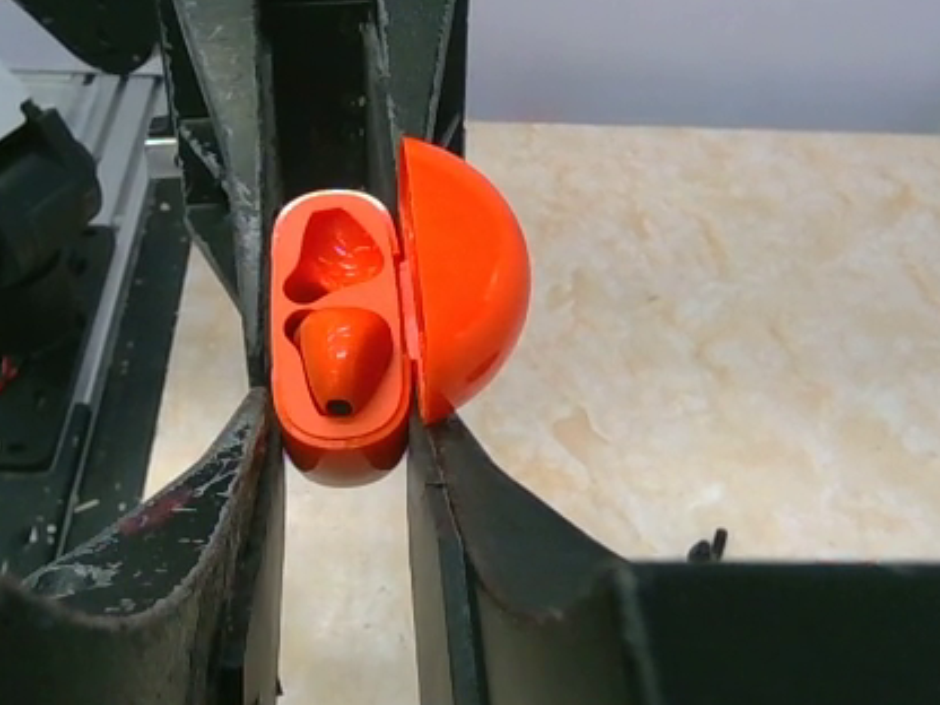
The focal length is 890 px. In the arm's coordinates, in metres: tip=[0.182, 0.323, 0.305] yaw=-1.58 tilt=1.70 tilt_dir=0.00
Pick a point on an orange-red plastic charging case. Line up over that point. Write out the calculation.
Orange-red plastic charging case: at (385, 315)
Where the gripper would land: (359, 409)
Offset right in the image ≈ 0.002 m
Offset up in the image ≈ -0.001 m
Image right, in the arm's axes = (cos(yaw), sin(yaw)) = (cos(-1.58), sin(-1.58)) = (-0.009, -1.000)
Image up, in the arm's axes = (-sin(yaw), cos(yaw)) = (1.000, -0.009)
Move = offset right × image right + offset up × image up = 0.002 × (-0.009, -1.000) + (-0.001) × (1.000, -0.009) = (-0.001, -0.002) m
Goal = tip + move = (0.182, 0.323) + (-0.001, -0.002) = (0.181, 0.321) m
Distance to move = √((-0.001)² + (-0.002)²) = 0.002 m
Lined up before the move (within 0.02 m)? 0.002 < 0.02, so yes
